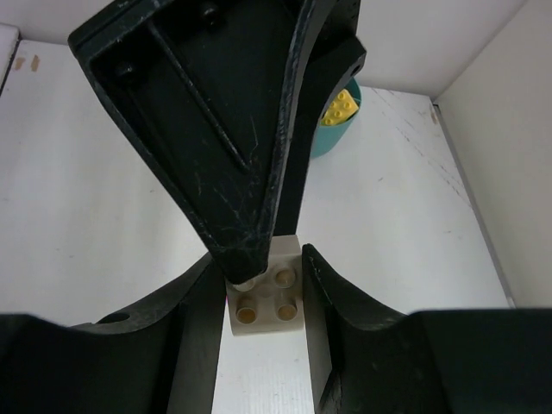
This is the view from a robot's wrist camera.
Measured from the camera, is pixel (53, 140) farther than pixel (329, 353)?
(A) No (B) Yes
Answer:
(B) Yes
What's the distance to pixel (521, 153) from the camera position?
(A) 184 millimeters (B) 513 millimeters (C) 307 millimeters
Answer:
(B) 513 millimeters
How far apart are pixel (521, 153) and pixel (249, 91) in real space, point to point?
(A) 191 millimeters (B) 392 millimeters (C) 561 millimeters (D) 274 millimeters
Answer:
(C) 561 millimeters
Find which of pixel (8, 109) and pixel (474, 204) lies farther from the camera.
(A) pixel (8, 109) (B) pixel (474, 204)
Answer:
(B) pixel (474, 204)
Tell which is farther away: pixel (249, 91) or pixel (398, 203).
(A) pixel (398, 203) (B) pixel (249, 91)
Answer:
(A) pixel (398, 203)
